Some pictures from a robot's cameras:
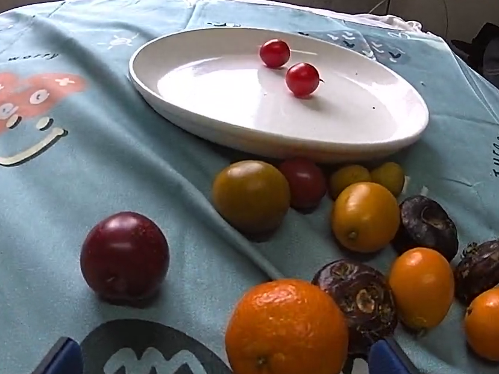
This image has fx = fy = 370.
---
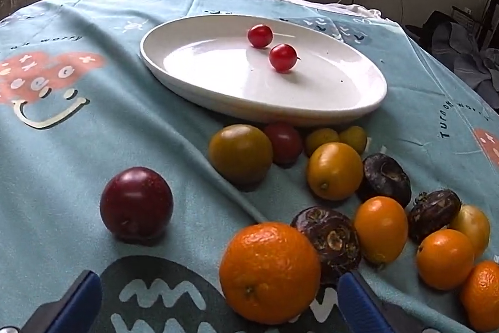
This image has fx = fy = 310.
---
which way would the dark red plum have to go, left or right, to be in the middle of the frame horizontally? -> right
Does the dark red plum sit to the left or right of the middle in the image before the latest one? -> left
